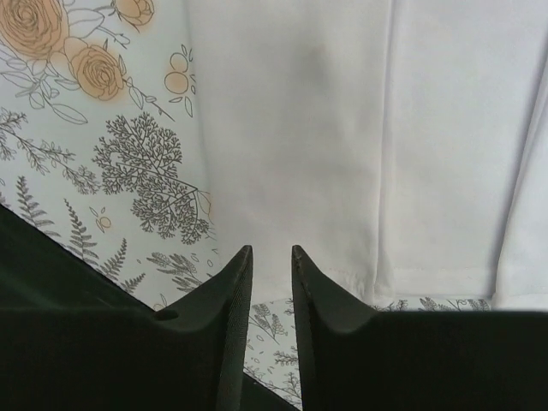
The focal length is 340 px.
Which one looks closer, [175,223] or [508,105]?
[508,105]

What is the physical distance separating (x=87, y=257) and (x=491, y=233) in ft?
0.841

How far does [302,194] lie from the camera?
0.195 metres

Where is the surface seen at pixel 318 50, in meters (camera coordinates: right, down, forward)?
(0.021, -0.077, 0.163)

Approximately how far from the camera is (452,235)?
0.646ft

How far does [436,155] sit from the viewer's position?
0.178 m

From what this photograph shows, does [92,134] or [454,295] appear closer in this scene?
[92,134]

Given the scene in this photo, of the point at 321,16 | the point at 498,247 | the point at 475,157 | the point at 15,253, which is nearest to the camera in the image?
the point at 321,16

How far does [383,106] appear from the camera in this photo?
170 millimetres

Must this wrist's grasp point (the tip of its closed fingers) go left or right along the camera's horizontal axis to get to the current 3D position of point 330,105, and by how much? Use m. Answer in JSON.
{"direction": "right", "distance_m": 0.030}

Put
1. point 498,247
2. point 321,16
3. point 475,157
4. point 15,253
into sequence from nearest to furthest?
point 321,16, point 475,157, point 498,247, point 15,253

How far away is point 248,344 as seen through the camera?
248mm

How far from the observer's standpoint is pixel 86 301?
0.244 meters

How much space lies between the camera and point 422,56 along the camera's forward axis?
0.523 feet

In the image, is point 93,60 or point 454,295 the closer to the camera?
point 93,60

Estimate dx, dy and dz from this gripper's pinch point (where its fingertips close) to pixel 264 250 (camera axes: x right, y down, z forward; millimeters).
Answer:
(-5, 7, 63)

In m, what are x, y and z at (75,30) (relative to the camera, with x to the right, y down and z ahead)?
(-0.101, -0.091, 0.168)

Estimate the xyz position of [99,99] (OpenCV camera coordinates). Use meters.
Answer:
(-0.095, -0.060, 0.182)

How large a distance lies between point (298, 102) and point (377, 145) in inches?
1.87

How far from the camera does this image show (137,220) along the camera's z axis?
0.212 m

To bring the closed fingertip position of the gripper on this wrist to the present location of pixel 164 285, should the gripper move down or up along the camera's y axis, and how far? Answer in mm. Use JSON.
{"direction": "down", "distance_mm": 33}

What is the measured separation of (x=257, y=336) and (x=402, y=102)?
0.596ft

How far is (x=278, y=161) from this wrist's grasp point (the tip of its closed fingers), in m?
0.060

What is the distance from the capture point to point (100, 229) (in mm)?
217

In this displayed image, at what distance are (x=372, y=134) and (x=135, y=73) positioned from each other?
0.128m

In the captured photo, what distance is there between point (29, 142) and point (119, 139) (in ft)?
0.185

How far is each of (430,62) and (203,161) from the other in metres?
0.127
